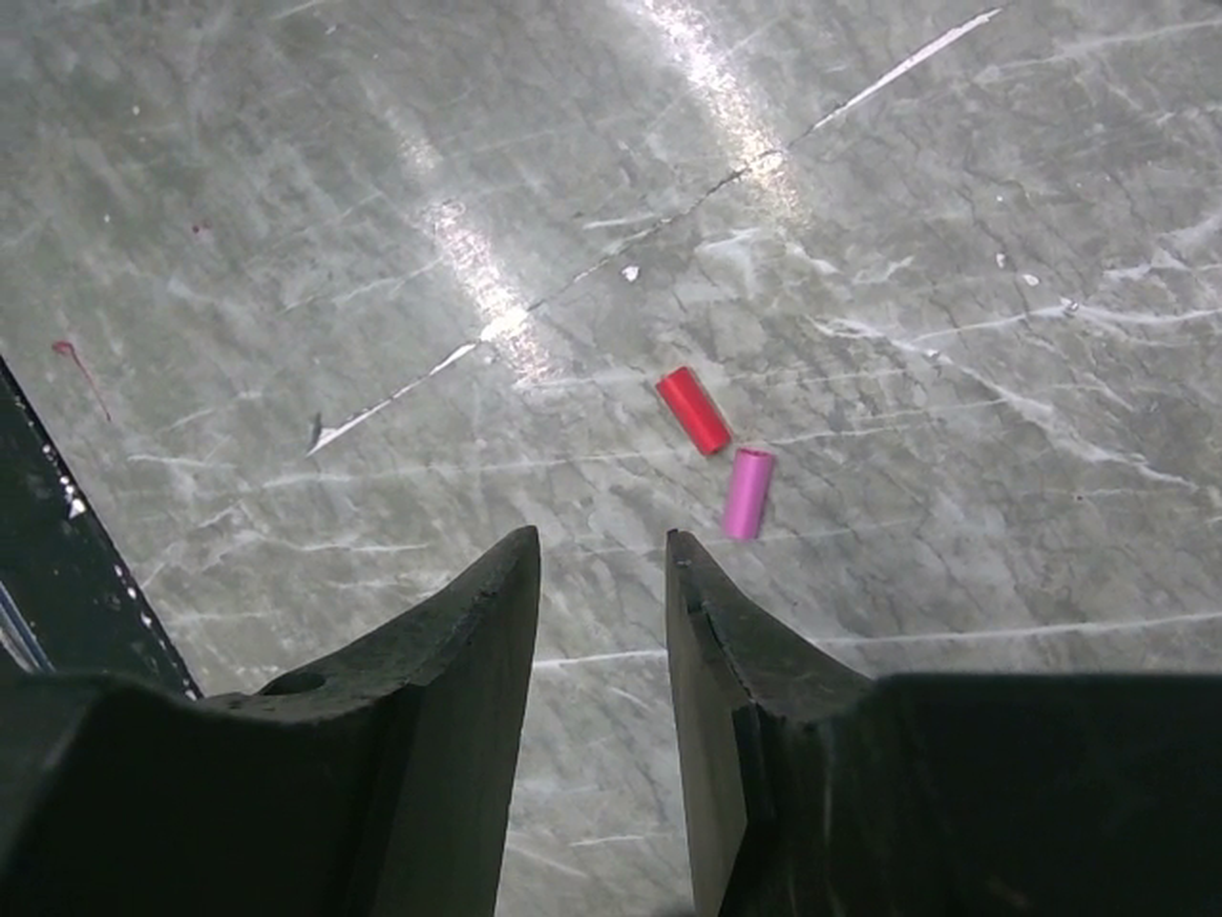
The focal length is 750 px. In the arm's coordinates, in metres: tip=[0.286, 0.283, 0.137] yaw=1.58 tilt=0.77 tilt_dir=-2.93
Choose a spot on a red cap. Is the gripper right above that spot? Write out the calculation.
Red cap: pixel (680, 390)
Spot straight below the gripper: (681, 464)
Offset right in the image ≈ 0.000 m
Offset up in the image ≈ 0.027 m
Image right, in the arm's axes = (cos(yaw), sin(yaw)) = (cos(1.58), sin(1.58)) = (-0.009, 1.000)
Image up, in the arm's axes = (-sin(yaw), cos(yaw)) = (-1.000, -0.009)
Move = offset right × image right + offset up × image up = 0.000 × (-0.009, 1.000) + 0.027 × (-1.000, -0.009) = (-0.027, 0.000) m
Goal = tip + move = (0.286, 0.283) + (-0.027, 0.000) = (0.259, 0.283) m
Length of the move = √((-0.027)² + 0.000²) = 0.027 m
Lined up (within 0.02 m)? 0.027 ≥ 0.02, so no
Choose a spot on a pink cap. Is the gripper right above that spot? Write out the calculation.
Pink cap: pixel (753, 467)
Spot straight below the gripper: (681, 464)
Offset right in the image ≈ 0.025 m
Offset up in the image ≈ 0.002 m
Image right, in the arm's axes = (cos(yaw), sin(yaw)) = (cos(1.58), sin(1.58)) = (-0.009, 1.000)
Image up, in the arm's axes = (-sin(yaw), cos(yaw)) = (-1.000, -0.009)
Move = offset right × image right + offset up × image up = 0.025 × (-0.009, 1.000) + 0.002 × (-1.000, -0.009) = (-0.002, 0.025) m
Goal = tip + move = (0.286, 0.283) + (-0.002, 0.025) = (0.284, 0.308) m
Length of the move = √((-0.002)² + 0.025²) = 0.025 m
Lined up (within 0.02 m)? 0.025 ≥ 0.02, so no
